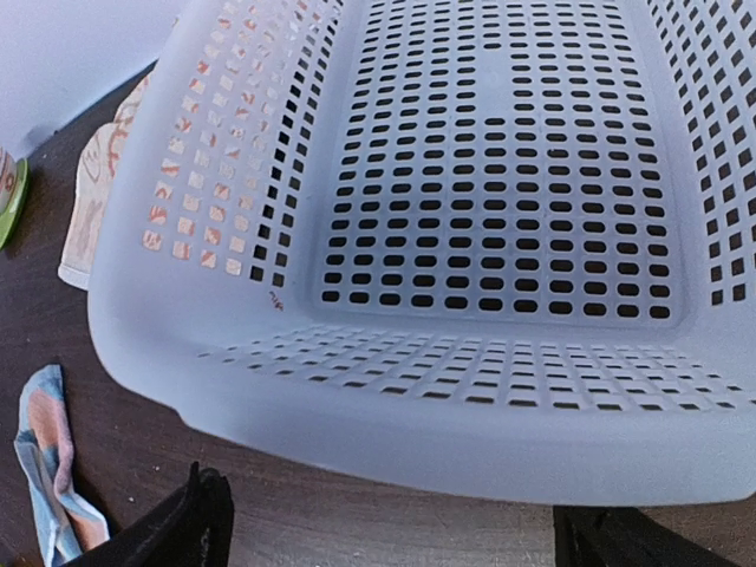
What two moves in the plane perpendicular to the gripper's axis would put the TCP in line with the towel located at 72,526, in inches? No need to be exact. Left: 11 inches and down: 8 inches
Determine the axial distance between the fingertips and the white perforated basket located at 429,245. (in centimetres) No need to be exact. Roughly 12 centimetres
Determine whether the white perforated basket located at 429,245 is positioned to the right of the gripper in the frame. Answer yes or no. Yes
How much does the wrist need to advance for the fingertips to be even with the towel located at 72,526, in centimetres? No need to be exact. Roughly 6 centimetres
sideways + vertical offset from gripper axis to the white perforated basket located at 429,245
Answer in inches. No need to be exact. Right: 1 inch / up: 1 inch
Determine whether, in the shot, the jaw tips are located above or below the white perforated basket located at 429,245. Below
